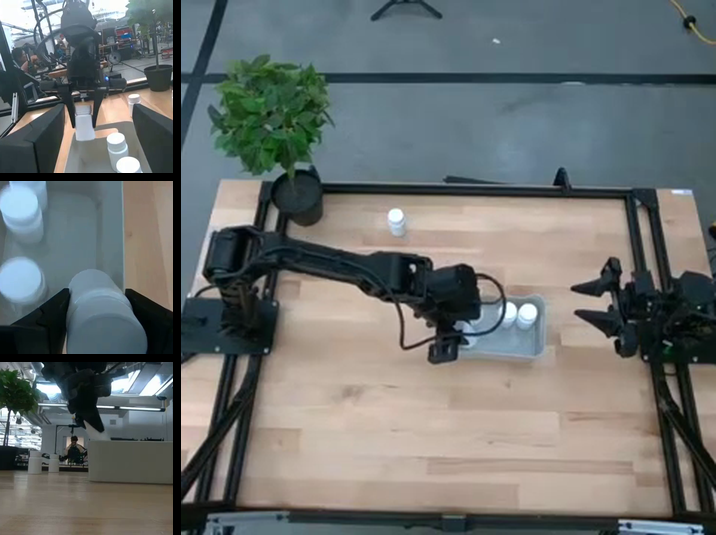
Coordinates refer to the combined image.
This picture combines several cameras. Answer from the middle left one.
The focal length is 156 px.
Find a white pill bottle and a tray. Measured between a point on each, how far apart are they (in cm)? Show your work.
White pill bottle: pixel (101, 311), depth ≈ 7.1 cm
Tray: pixel (72, 234), depth ≈ 22.6 cm
Difference across the image ≈ 7.3 cm
Depth difference = 22.6 - 7.1 = 15.5 cm
Distance = √(difference across the image² + depth difference²) = √(7.3² + 15.5²) = 17.1 cm
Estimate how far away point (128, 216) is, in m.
0.247
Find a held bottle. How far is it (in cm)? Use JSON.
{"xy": [19, 279], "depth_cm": 13.2}
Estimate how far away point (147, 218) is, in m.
0.250
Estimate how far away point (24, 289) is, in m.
0.131
